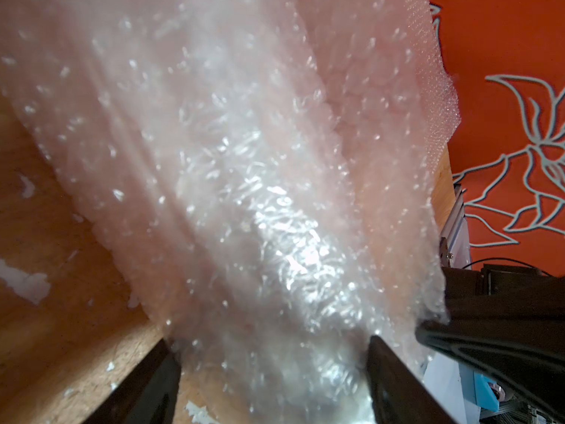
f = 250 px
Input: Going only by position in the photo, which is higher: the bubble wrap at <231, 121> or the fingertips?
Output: the bubble wrap at <231, 121>
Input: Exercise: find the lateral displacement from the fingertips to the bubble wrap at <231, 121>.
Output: 0.4 in to the left
